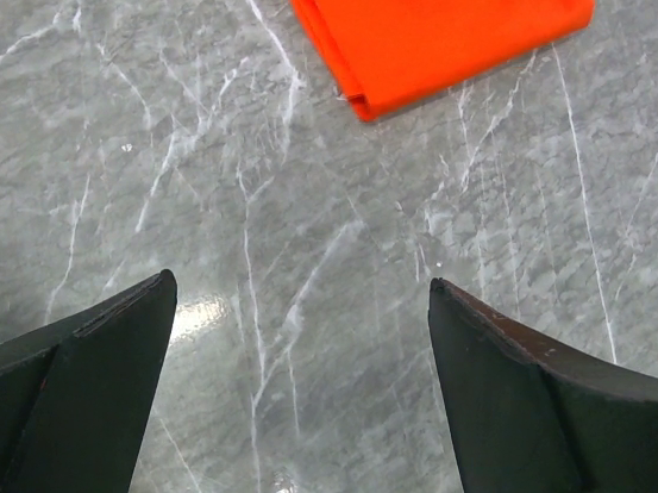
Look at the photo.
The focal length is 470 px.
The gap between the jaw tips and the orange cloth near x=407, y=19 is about 314 millimetres.
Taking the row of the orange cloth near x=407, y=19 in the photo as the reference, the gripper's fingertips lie below it.
